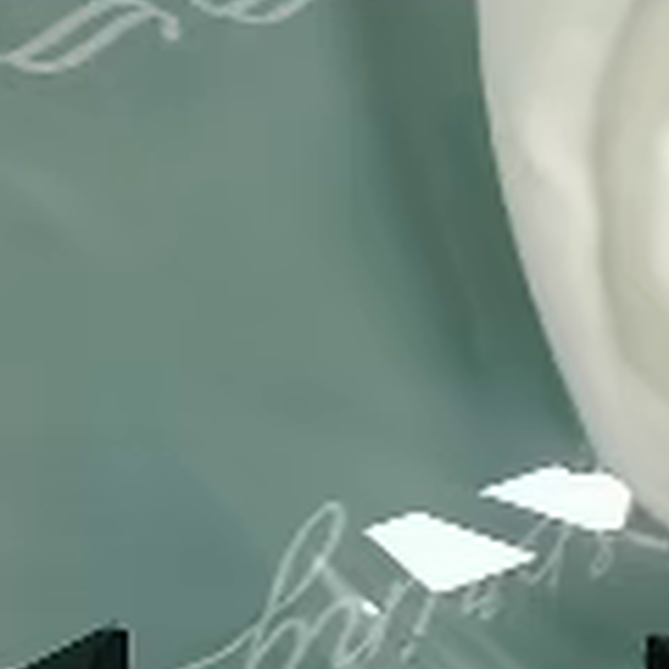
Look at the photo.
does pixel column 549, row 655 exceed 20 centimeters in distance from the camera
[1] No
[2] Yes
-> [2]
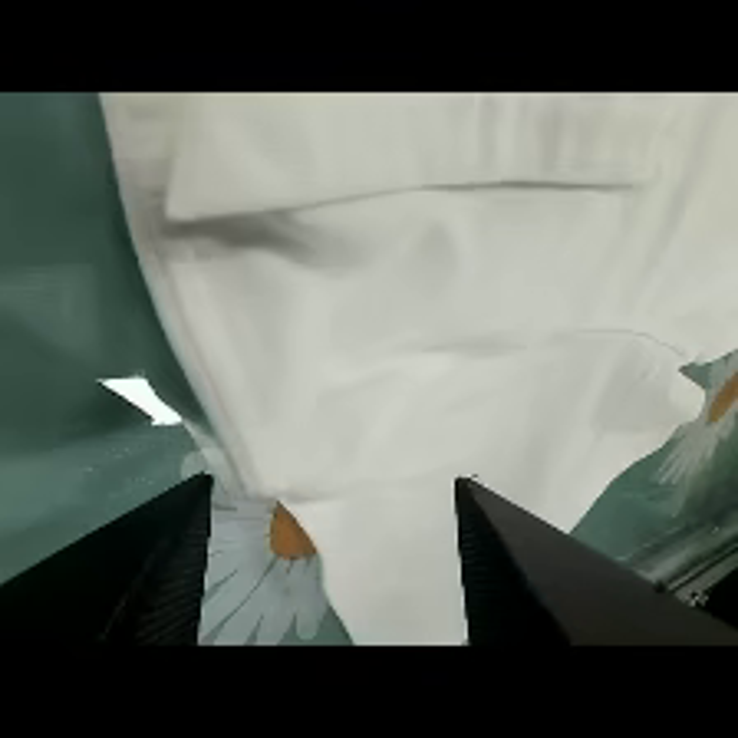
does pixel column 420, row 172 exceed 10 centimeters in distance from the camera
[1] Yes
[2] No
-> [1]
